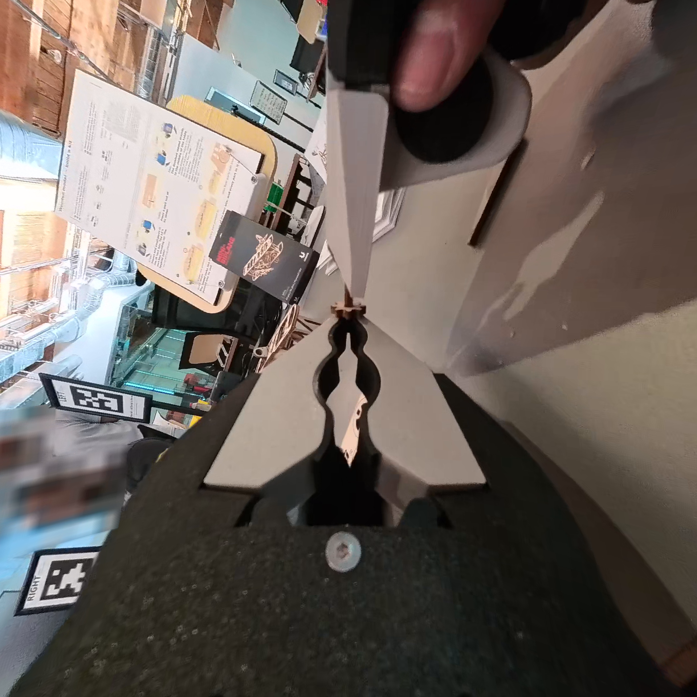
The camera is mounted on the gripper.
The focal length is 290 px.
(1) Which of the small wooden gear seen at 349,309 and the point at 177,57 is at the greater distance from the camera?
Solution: It's the point at 177,57.
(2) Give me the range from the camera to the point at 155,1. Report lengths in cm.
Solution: Around 371.3 cm.
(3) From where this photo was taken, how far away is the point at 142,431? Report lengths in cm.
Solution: 136.2 cm from the camera.
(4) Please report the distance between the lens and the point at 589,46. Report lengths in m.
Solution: 0.115 m from the camera.
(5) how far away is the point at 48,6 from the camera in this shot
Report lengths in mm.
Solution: I'd say 3048 mm.
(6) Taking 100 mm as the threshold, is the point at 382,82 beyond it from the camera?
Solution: nope
